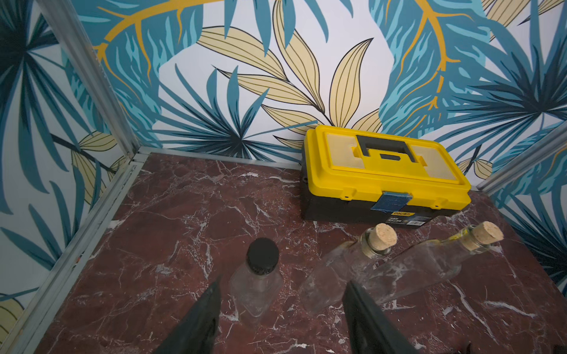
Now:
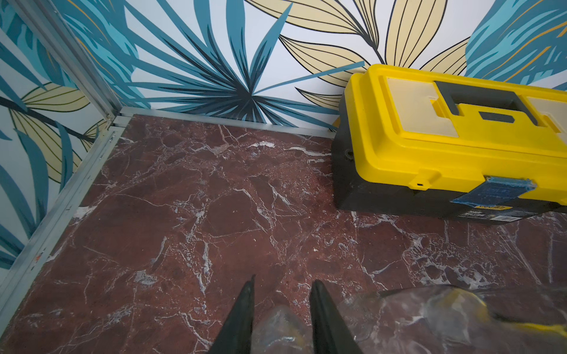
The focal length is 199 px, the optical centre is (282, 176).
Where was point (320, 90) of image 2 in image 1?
[290, 137]
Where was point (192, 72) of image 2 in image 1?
[200, 124]
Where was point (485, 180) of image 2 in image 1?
[382, 193]
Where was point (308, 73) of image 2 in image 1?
[281, 126]
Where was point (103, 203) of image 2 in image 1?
[130, 217]
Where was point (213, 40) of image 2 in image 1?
[217, 106]
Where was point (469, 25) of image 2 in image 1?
[377, 102]
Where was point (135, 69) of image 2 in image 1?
[157, 121]
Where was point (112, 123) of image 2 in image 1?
[131, 159]
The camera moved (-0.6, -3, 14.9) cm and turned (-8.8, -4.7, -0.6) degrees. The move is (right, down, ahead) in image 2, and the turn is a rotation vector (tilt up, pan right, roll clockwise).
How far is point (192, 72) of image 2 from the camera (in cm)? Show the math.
In image 1: (200, 124)
Lens distortion: small, but non-square pixels can throw off triangulation
Estimated depth ~ 38.8 cm
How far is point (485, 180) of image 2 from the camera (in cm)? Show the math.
In image 1: (382, 193)
Lens distortion: small
Corrected for the turn = (382, 193) rotated by (8.8, 4.7, 0.6) degrees = (403, 164)
Parallax in x = 403 - 485 = -82 px
Pixels from centre = 403 - 282 = 121 px
Depth = (focal length * move right - pixels from centre * move ahead) / parallax = (199 * (-0.6) - 121 * 14.9) / (-82) = (-119.4 - 1802.9) / (-82) = -1922.3 / (-82) = 23.4 cm
